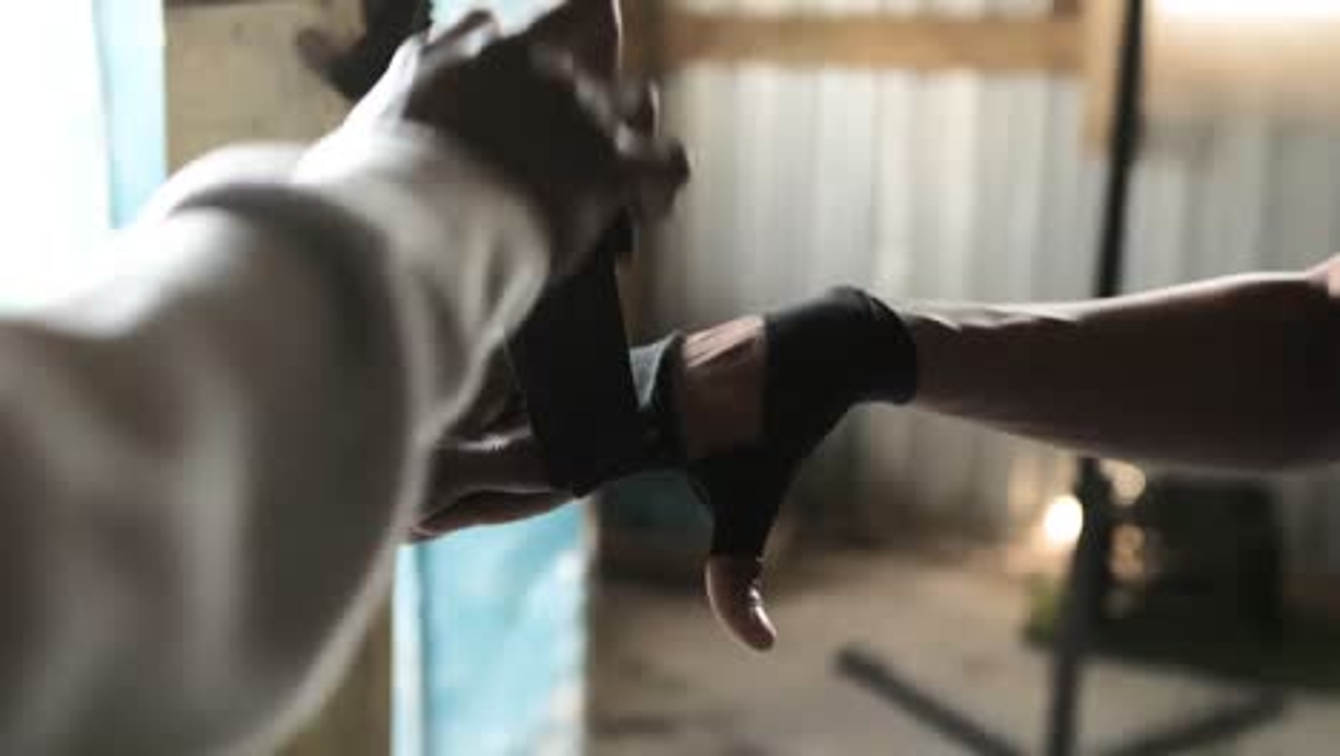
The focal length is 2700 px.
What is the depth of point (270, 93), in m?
1.84
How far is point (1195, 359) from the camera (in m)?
1.51
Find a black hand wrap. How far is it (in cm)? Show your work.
Location: (594, 379)
Opposite edges: (602, 239), (605, 482)
Size in pixels = sqrt((605 - 602)^2 + (482 - 239)^2) = 243 px
Real size: about 12.5 cm
Depth = focal length * real size / size in pixels = 2700 * 12.5 / 243 = 138.9 cm
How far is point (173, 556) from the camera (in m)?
1.01
